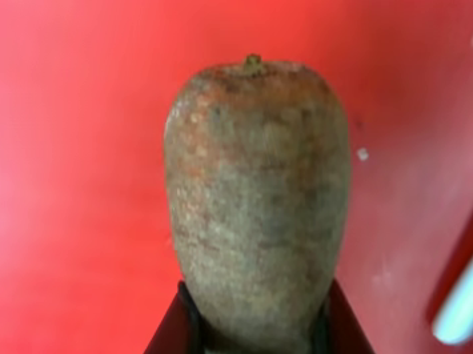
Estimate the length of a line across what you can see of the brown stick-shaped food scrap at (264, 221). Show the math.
True size: about 3.1 cm
Edge pixels: (171, 221), (345, 221)
Size in the image = 345 - 171 = 174 px
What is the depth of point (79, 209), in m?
0.176
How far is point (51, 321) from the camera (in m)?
0.192
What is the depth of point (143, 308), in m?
0.196
